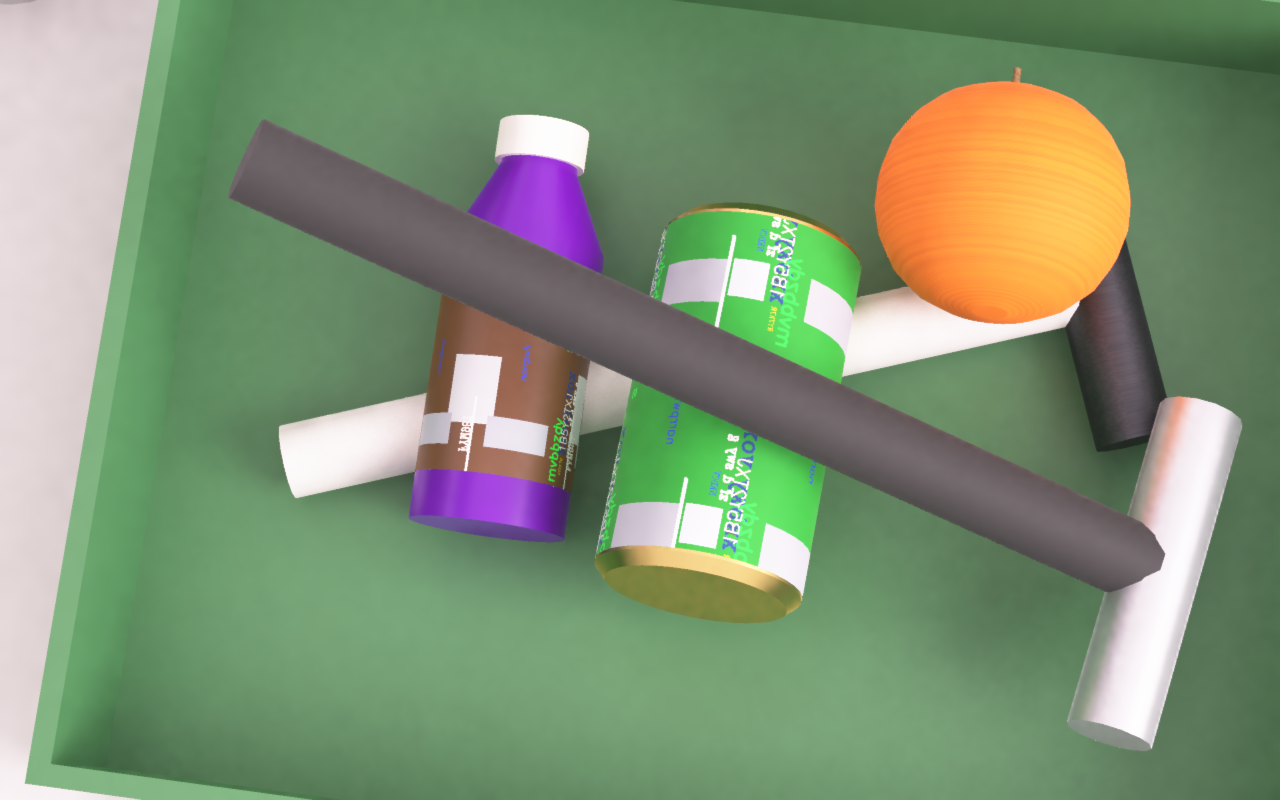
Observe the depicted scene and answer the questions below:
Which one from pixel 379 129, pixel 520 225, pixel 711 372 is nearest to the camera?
pixel 711 372

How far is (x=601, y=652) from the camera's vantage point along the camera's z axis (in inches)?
32.78

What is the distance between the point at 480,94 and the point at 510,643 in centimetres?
19.0

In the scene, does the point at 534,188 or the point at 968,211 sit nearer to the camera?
the point at 968,211

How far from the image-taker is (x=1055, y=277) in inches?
30.12

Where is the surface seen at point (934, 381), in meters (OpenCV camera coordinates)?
(0.099, -0.006, 0.845)

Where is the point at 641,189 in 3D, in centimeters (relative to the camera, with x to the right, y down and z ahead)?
(0.1, -7.2, 85.8)

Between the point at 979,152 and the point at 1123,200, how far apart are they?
5.2 cm

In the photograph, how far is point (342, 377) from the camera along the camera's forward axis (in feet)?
2.787

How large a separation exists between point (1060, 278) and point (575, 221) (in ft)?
0.520

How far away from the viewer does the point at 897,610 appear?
2.732ft

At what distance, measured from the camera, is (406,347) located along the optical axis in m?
0.851

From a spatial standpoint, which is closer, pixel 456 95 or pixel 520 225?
pixel 520 225

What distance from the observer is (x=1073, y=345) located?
2.721 feet

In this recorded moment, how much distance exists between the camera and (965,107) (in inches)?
30.26

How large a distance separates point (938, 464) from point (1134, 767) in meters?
0.141

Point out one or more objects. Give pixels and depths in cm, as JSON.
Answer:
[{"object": "bottle", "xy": [505, 372], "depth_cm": 79.6}]

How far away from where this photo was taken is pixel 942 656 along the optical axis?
2.723ft
